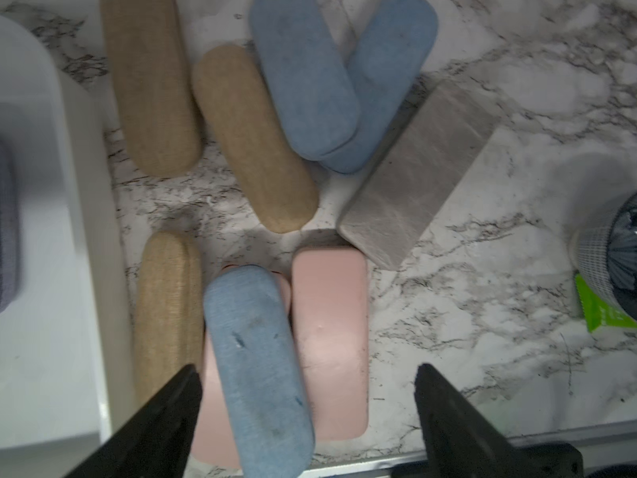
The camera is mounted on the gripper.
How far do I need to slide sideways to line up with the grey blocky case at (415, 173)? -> right by 9.4 centimetres
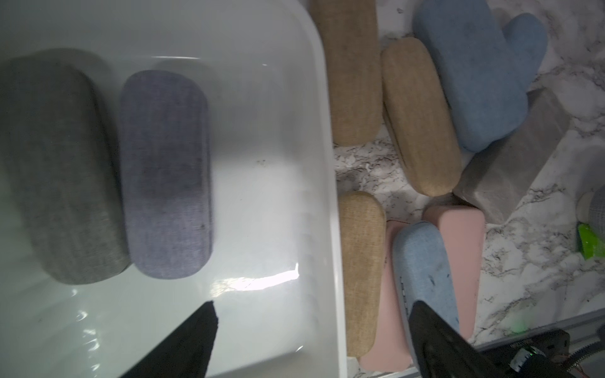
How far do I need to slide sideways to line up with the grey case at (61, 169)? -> left by 17.3 centimetres
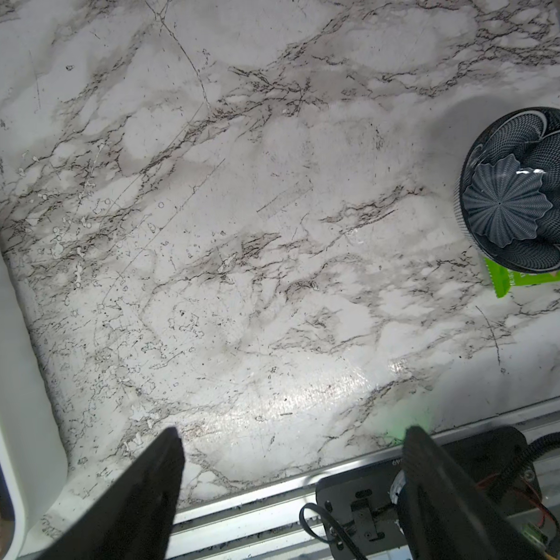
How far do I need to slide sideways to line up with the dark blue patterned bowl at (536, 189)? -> right by 20.9 centimetres
